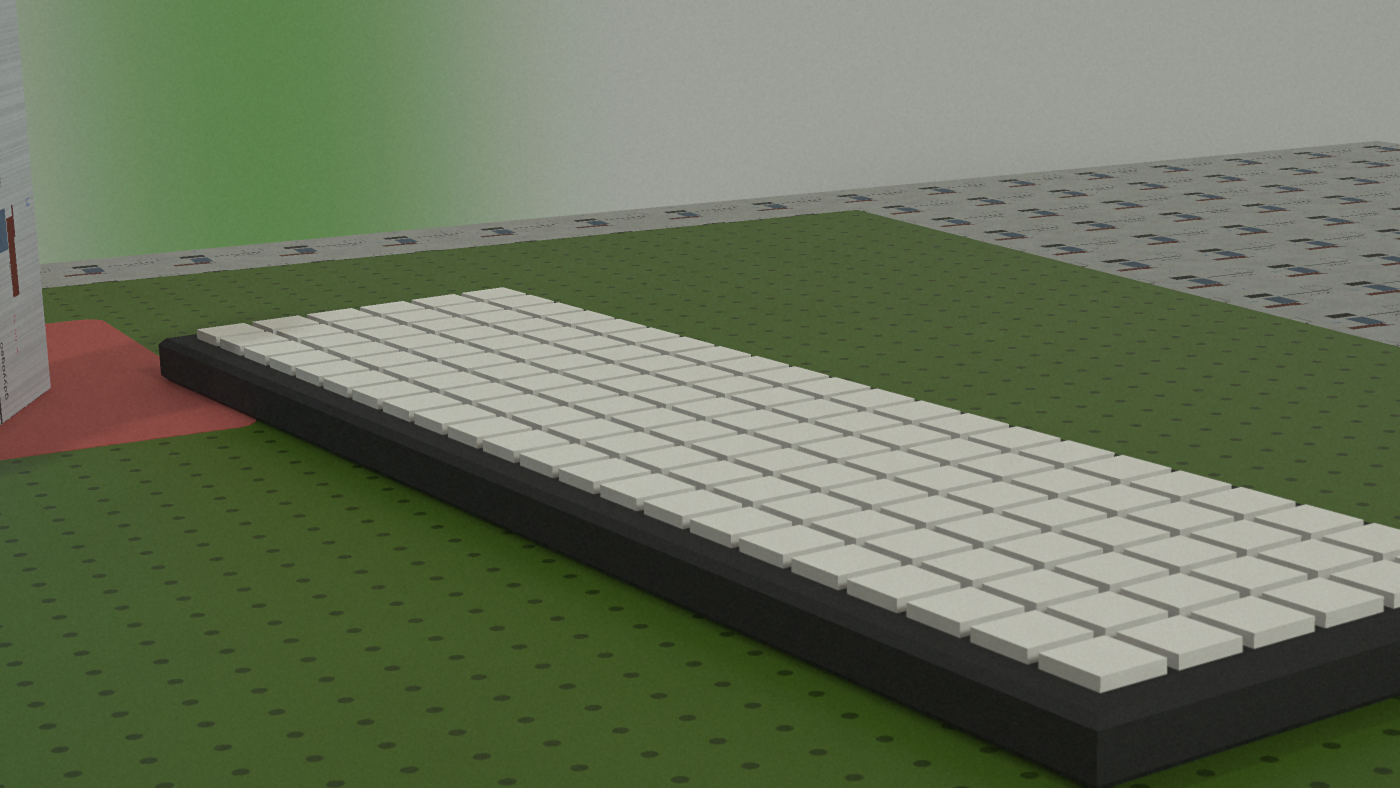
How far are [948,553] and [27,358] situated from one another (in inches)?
13.86

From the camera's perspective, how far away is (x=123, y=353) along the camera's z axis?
801 millimetres

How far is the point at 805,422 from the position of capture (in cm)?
60.2

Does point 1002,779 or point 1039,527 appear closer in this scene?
point 1002,779

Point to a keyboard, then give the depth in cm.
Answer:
(851, 523), 50.9 cm

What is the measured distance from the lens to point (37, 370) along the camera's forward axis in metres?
0.733

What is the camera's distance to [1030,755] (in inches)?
16.32

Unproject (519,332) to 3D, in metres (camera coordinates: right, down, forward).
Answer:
(-0.056, -0.019, 0.730)

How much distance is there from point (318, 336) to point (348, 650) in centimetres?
25.9

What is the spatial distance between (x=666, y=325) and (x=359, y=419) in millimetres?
207

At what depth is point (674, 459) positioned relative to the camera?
568mm

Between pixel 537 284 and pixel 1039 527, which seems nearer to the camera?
pixel 1039 527

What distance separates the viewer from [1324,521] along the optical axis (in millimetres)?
500

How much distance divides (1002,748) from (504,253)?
1.944ft

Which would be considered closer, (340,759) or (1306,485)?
(340,759)

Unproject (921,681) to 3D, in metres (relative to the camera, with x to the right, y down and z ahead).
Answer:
(0.041, 0.054, 0.438)

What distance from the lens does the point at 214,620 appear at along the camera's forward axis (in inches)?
20.13

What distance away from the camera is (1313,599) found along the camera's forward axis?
1.473 feet
